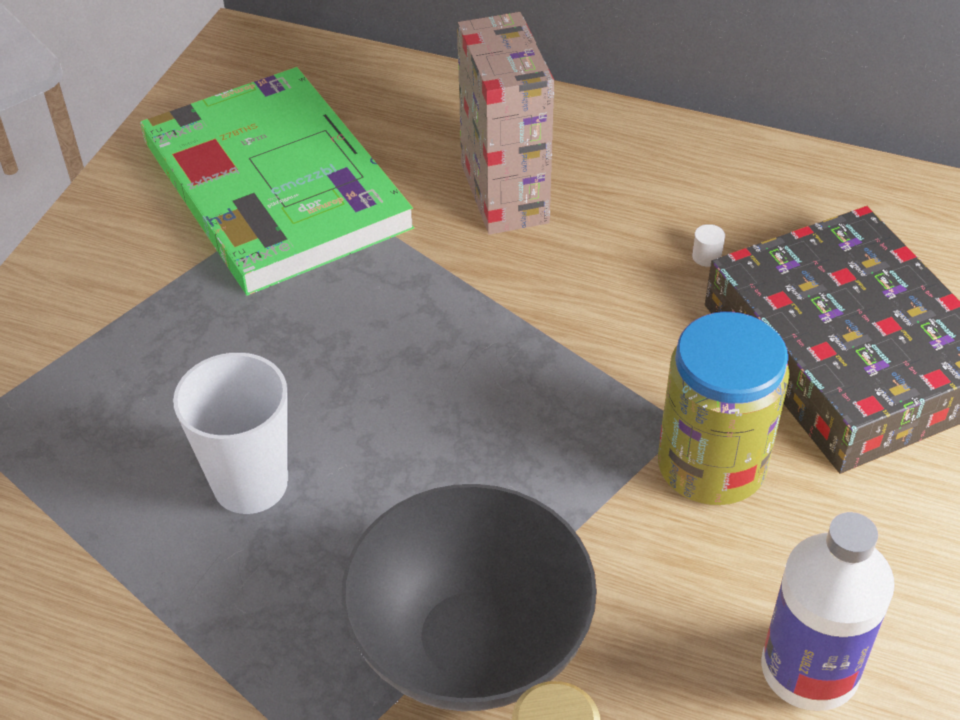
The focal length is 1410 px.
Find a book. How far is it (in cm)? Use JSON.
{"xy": [275, 179], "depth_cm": 132.9}
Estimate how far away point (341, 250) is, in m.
1.292
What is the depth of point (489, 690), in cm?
99.2
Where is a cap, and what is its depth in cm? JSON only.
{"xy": [708, 244], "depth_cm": 126.1}
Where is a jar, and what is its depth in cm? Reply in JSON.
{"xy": [722, 407], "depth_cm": 101.4}
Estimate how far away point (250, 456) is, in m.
1.040
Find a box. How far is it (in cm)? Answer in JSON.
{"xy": [852, 333], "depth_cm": 114.7}
